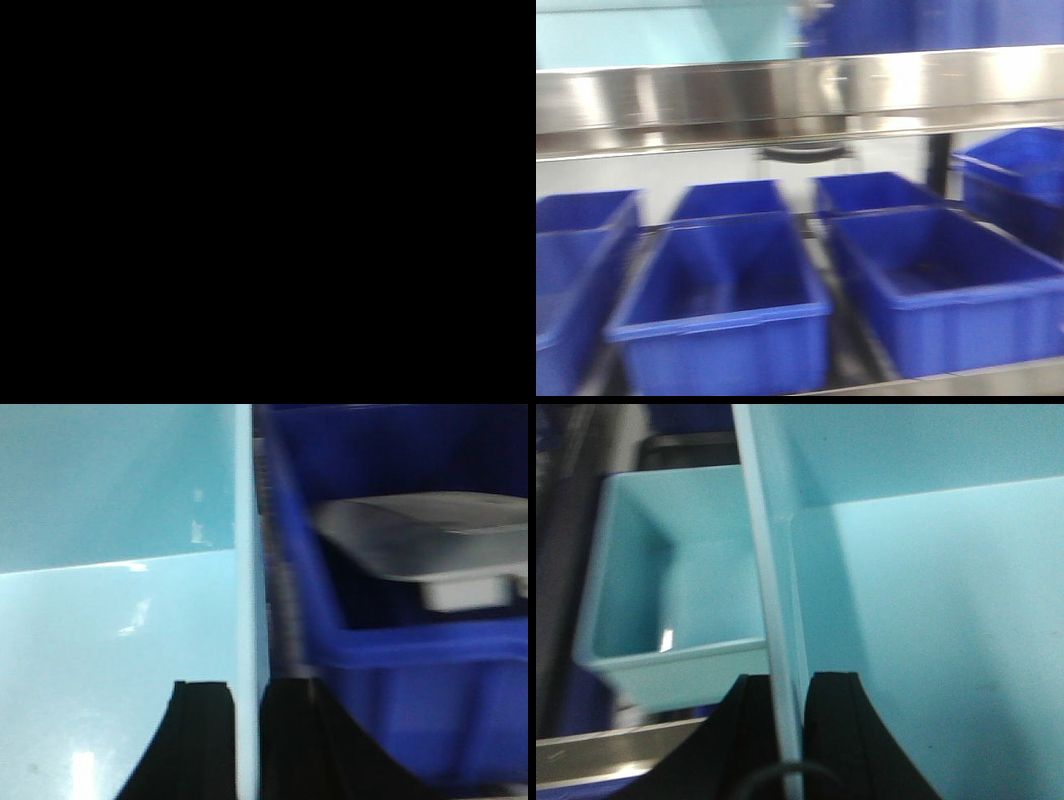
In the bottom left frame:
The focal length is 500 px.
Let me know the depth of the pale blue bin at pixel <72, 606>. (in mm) Somewhere near 236 millimetres.
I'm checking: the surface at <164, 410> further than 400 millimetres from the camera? No.
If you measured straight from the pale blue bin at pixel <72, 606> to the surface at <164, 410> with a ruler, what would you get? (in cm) It comes to 10.0 centimetres.
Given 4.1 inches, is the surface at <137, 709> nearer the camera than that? No.
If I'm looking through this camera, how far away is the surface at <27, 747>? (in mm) 225 millimetres.
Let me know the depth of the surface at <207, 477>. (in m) Roughly 0.226 metres from the viewpoint.
